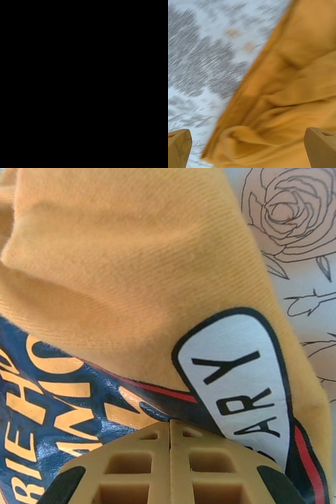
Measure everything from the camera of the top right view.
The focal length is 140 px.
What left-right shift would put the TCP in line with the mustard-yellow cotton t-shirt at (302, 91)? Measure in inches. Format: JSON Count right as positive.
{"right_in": 2.7}
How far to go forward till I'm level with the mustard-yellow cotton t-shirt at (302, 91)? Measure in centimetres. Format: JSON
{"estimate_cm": 7.9}
